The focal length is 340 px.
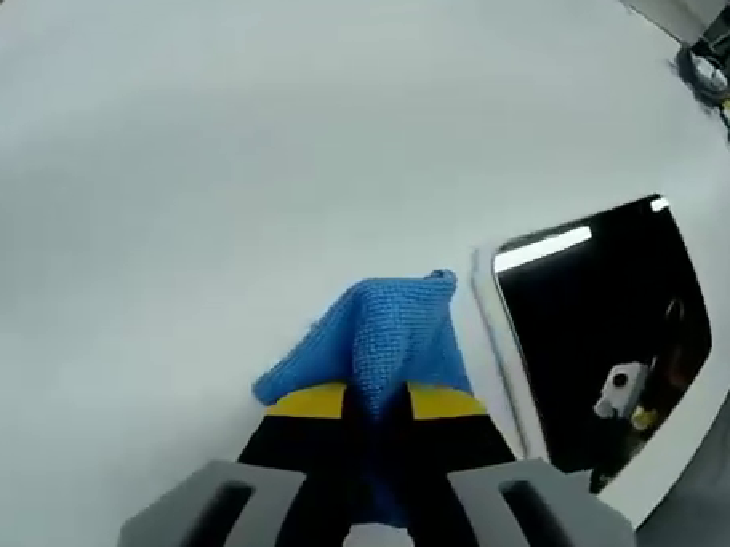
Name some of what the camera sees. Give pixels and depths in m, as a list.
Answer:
- blue cloth (378, 336): 0.117 m
- white table (162, 139): 0.157 m

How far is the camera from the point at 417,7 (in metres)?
0.239

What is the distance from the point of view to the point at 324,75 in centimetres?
18.8

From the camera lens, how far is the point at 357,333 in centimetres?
12.1

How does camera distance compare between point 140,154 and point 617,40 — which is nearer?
point 140,154

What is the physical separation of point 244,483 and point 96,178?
18.0 cm

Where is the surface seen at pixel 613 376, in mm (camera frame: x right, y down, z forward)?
(148, 65, 157)

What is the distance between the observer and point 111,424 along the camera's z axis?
0.113 meters

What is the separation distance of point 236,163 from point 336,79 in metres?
0.087

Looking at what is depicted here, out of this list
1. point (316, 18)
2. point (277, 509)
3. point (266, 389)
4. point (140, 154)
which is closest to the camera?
point (277, 509)

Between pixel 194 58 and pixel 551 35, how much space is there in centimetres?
37.6

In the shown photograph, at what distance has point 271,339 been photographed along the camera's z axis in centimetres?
13.7

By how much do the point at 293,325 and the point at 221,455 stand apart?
67 mm

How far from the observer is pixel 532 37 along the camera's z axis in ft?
0.864

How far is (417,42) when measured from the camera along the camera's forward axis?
8.49 inches

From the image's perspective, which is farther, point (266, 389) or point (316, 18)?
point (316, 18)

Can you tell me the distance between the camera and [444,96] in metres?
0.198

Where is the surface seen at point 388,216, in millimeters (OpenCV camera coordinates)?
(11, -28, 163)
